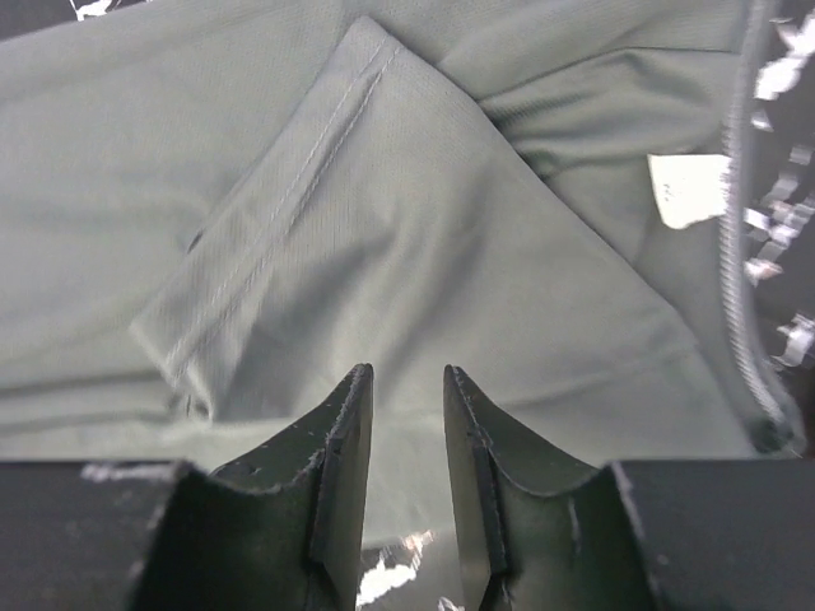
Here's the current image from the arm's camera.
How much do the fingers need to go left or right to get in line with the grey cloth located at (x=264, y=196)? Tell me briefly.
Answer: Something like 5.4 cm left.
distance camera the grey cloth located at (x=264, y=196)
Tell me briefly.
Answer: Roughly 18.9 cm.
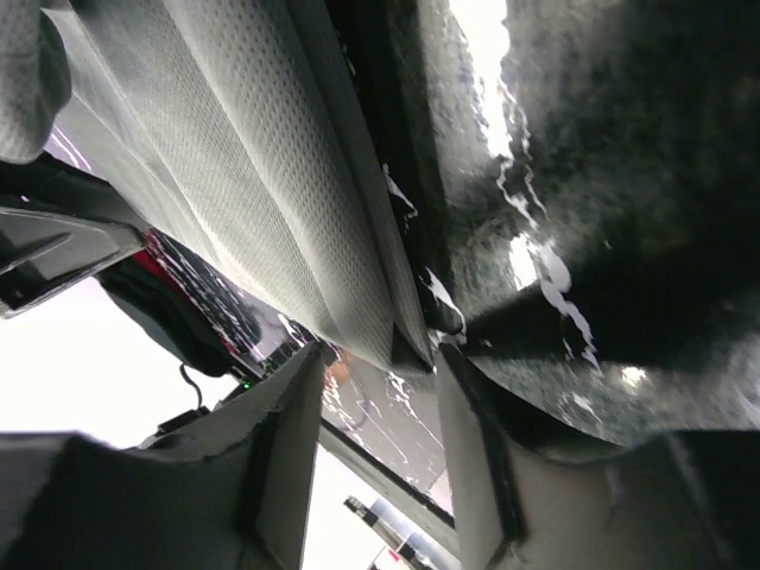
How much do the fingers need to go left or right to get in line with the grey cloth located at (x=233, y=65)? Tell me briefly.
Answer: Something like 2.3 cm left.
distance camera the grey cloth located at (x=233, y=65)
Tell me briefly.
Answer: Roughly 7.6 cm.
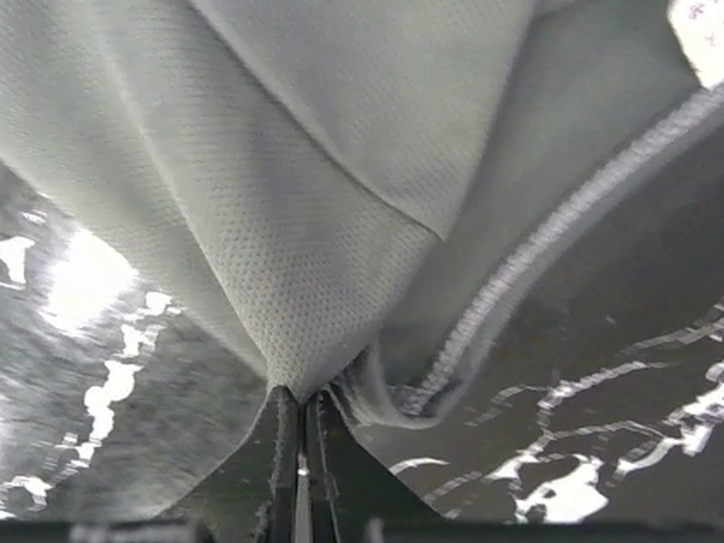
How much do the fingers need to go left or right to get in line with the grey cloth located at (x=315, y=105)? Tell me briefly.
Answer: Something like 0.3 cm right.
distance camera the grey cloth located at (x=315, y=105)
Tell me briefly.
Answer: Roughly 13.2 cm.
